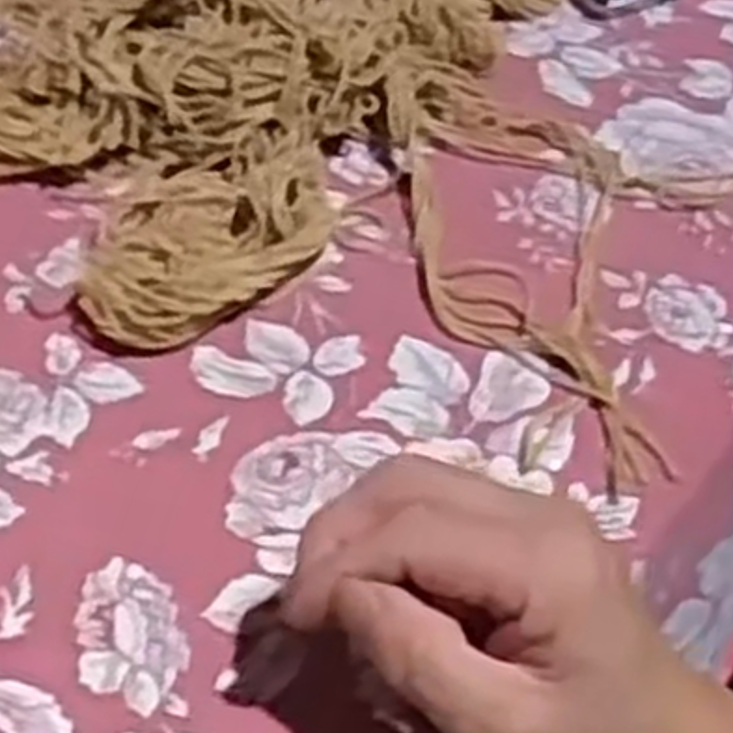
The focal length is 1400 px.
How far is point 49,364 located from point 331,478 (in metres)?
0.118

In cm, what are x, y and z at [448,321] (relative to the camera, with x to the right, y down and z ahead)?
(3.1, -1.7, 53.1)

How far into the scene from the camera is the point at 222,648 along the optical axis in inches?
17.76

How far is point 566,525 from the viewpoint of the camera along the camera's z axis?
1.275 ft

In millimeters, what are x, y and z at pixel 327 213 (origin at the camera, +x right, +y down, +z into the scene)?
(-15, -61, 560)

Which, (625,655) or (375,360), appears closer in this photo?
(625,655)

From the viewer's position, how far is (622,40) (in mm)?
634

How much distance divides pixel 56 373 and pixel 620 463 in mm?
207

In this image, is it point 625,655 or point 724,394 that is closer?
point 625,655

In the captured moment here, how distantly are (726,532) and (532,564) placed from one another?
0.170 m

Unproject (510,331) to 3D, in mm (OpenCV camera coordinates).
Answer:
(54, -13, 522)

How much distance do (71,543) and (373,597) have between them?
13.8 cm

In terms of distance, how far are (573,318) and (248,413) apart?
0.124 m

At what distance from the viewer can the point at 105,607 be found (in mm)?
463

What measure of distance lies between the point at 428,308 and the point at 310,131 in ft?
0.311

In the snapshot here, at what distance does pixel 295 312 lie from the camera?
21.33 inches

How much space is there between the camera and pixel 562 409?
49.8 centimetres

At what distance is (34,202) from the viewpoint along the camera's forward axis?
59.2cm

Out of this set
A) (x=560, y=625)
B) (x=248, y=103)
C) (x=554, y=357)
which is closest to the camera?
(x=560, y=625)

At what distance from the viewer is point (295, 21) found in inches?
22.82

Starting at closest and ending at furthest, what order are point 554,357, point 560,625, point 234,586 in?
1. point 560,625
2. point 234,586
3. point 554,357

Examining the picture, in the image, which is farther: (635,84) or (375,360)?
(635,84)

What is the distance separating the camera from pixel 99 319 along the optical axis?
525mm
